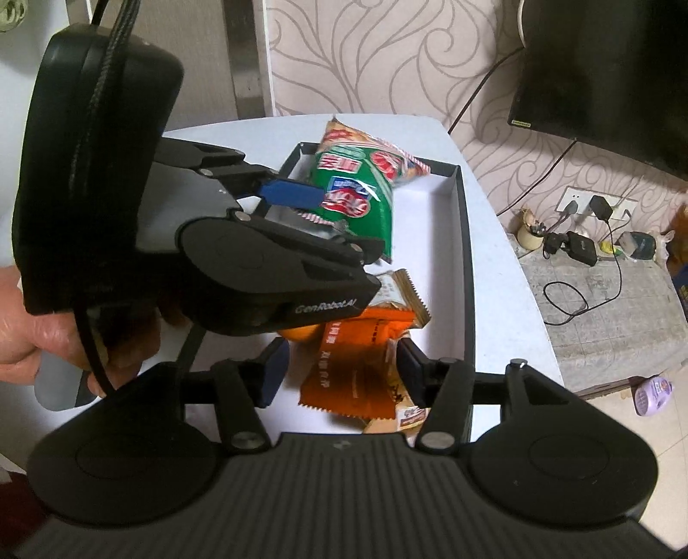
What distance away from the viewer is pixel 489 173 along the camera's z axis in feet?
2.193

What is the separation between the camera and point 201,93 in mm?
480

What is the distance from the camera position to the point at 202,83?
465 millimetres

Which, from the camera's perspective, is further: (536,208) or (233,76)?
(536,208)

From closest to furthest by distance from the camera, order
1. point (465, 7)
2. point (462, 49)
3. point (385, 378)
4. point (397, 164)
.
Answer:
point (385, 378), point (397, 164), point (465, 7), point (462, 49)

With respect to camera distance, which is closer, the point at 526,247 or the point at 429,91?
the point at 429,91

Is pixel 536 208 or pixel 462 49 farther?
pixel 536 208

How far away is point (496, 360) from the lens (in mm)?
221

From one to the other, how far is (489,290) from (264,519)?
0.870ft

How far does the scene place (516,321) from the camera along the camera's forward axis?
0.793 feet

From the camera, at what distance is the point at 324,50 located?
0.476 meters

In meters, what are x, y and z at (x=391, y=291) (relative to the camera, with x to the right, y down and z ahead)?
(0.035, 0.014, 0.219)

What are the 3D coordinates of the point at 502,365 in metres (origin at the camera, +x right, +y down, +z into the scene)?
(0.125, 0.073, 0.219)

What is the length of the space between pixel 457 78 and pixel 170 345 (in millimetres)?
614

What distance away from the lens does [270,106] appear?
532 millimetres

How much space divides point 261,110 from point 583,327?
0.851 m

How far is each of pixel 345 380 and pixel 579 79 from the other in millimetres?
629

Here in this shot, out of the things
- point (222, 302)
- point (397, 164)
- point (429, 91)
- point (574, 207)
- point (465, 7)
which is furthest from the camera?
point (574, 207)

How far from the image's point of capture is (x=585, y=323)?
24.47 inches

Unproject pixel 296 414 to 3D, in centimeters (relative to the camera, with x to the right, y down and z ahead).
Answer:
(-2.8, 9.5, 19.8)

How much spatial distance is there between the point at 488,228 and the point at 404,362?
0.238 metres

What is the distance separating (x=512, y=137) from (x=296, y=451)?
72.9 centimetres

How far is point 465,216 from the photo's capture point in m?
0.273
